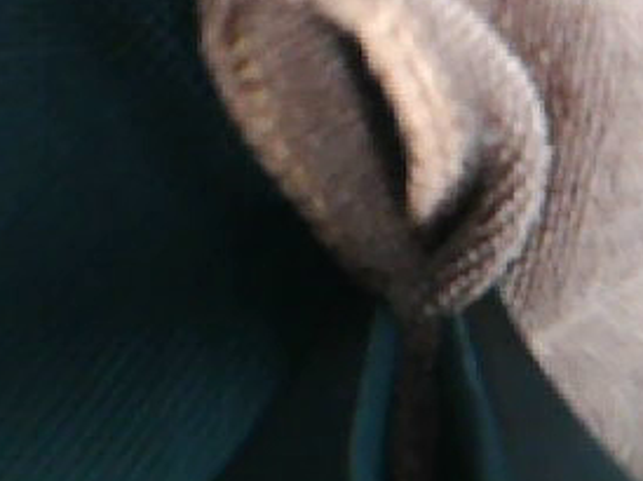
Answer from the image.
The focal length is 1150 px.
Give the depth of the spot at pixel (482, 334) relative to the camera. Answer in a sentence. I'd say 10.5 centimeters.
how far behind the spot at pixel (325, 362), depth-wise, is the spot at pixel (254, 393)? Tell me briefly. Approximately 3.6 centimeters.
So how far away from us is the spot at pixel (475, 336) in this picture? Tell me briefly. Roughly 10.5 centimeters.
Which is further into the scene, the spot at pixel (184, 296) or the spot at pixel (472, 348)? Answer in a sentence. The spot at pixel (184, 296) is the more distant one.
How far apart are the spot at pixel (472, 348) and the spot at pixel (482, 334) in real space, point to point? Answer in a sentence. My estimate is 0.3 centimeters.
Report the depth value at the spot at pixel (139, 146). Tell me briefly. Depth: 12.4 centimeters.
How far is the spot at pixel (139, 146) away from the spot at pixel (254, 393)? Answer in a sentence. It's about 3.2 centimeters.
Q: distance between the spot at pixel (325, 362) and the spot at pixel (184, 296)? Tell me briefly. 3.4 centimeters or so.
